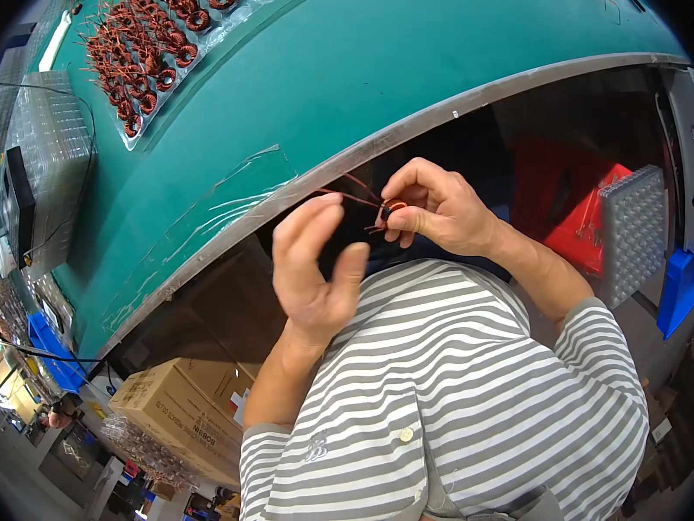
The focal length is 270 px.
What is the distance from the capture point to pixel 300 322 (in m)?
0.219

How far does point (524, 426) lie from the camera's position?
0.135 meters

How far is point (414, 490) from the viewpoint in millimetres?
123

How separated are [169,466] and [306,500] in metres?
0.692

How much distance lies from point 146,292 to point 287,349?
228 millimetres

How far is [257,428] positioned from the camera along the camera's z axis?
0.908 feet

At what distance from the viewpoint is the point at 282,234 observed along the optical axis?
19.7 cm

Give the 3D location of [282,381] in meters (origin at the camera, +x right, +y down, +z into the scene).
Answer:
(-0.076, 0.142, 0.284)

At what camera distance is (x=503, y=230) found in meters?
0.244

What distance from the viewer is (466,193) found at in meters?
0.210

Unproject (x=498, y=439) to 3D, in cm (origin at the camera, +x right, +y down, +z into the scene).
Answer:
(10.9, 12.5, 13.4)

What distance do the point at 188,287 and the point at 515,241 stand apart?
1.108 meters

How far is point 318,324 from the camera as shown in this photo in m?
0.226

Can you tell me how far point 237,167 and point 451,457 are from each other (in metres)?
0.306

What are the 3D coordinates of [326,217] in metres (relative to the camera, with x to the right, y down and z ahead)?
(-0.014, -0.029, 0.180)

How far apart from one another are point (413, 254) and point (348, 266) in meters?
0.191

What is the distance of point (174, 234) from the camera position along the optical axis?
267 mm

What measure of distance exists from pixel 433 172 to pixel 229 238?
0.213 m
